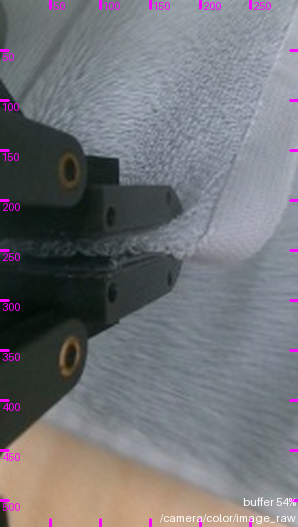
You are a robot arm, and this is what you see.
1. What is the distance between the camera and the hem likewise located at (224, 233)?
Around 5 inches
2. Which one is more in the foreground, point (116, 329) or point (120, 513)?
Point (116, 329)
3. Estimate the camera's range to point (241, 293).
Around 5 inches
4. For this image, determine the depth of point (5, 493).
Around 5 inches
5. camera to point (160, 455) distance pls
Around 5 inches
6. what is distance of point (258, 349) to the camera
Around 5 inches
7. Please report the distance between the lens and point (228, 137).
Around 5 inches
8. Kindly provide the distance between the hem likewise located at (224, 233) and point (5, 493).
Around 3 inches
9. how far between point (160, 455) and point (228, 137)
Around 3 inches
